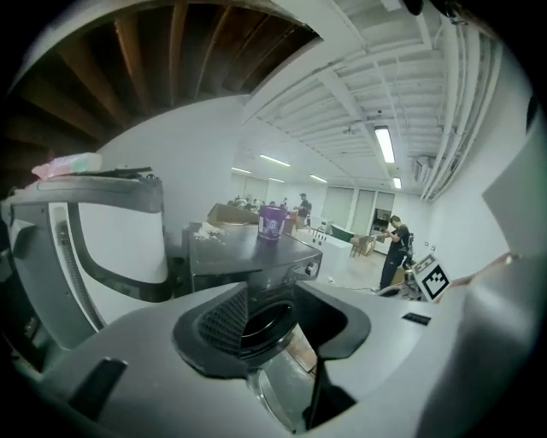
What's farther from the viewpoint: pixel x=339, y=215 or pixel x=180, y=210?
Of pixel x=339, y=215 and pixel x=180, y=210, the one farther from the camera is pixel x=339, y=215.
Pixel x=357, y=223 or pixel x=355, y=150: which one is nearer the camera?
Looking at pixel x=357, y=223 and pixel x=355, y=150, what sits nearer the lens is pixel x=355, y=150.
Camera distance of pixel x=308, y=167?
The camera sees pixel x=308, y=167 at a depth of 14.9 feet.
